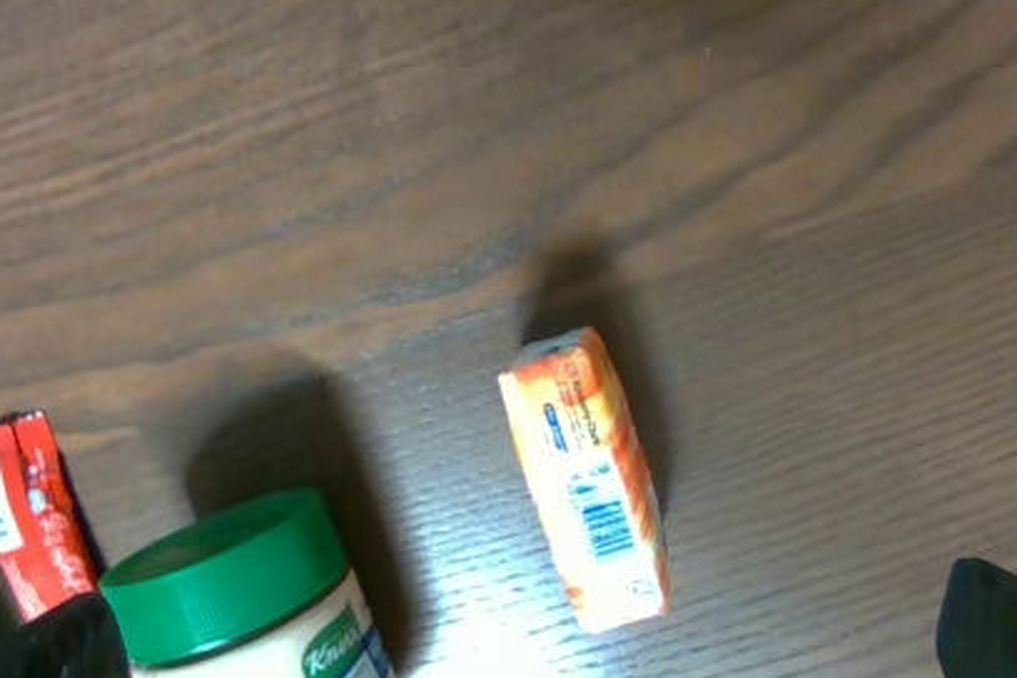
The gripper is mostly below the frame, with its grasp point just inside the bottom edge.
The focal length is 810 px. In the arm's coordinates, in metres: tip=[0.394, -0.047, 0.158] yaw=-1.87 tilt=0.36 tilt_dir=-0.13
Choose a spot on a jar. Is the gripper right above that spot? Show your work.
Jar: at (260, 666)
Where the gripper would land: (540, 456)
Error right in the image ~ -0.072 m
Error up in the image ~ -0.055 m
Image right, in the arm's axes = (cos(yaw), sin(yaw)) = (cos(-1.87), sin(-1.87)) = (-0.295, -0.956)
Image up, in the arm's axes = (-sin(yaw), cos(yaw)) = (0.956, -0.295)
Move = error right * image right + error up * image up = -0.072 * (-0.295, -0.956) + (-0.055) * (0.956, -0.295) = (-0.031, 0.085) m
Target = tip + move = (0.394, -0.047) + (-0.031, 0.085) = (0.363, 0.038) m
Distance to move = sqrt((-0.031)**2 + 0.085**2) = 0.090 m
Lined up (within 0.02 m)? 0.090 >= 0.02, so no
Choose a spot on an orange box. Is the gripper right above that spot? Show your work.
Orange box: at (572, 422)
Where the gripper would land: (540, 456)
Error right in the image ~ 0.007 m
Error up in the image ~ 0.010 m
Image right, in the arm's axes = (cos(yaw), sin(yaw)) = (cos(-1.87), sin(-1.87)) = (-0.295, -0.956)
Image up, in the arm's axes = (-sin(yaw), cos(yaw)) = (0.956, -0.295)
Move = error right * image right + error up * image up = 0.007 * (-0.295, -0.956) + 0.010 * (0.956, -0.295) = (0.007, -0.010) m
Target = tip + move = (0.394, -0.047) + (0.007, -0.010) = (0.401, -0.057) m
Distance to move = sqrt(0.007**2 + (-0.010)**2) = 0.012 m
Lined up (within 0.02 m)? 0.012 < 0.02, so yes
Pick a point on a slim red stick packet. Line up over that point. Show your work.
Slim red stick packet: at (6, 454)
Where the gripper would land: (540, 456)
Error right in the image ~ -0.180 m
Error up in the image ~ -0.013 m
Image right, in the arm's axes = (cos(yaw), sin(yaw)) = (cos(-1.87), sin(-1.87)) = (-0.295, -0.956)
Image up, in the arm's axes = (-sin(yaw), cos(yaw)) = (0.956, -0.295)
Move = error right * image right + error up * image up = -0.180 * (-0.295, -0.956) + (-0.013) * (0.956, -0.295) = (0.041, 0.176) m
Target = tip + move = (0.394, -0.047) + (0.041, 0.176) = (0.435, 0.129) m
Distance to move = sqrt(0.041**2 + 0.176**2) = 0.181 m
Lined up to begin with (within 0.02 m)? 0.181 >= 0.02, so no
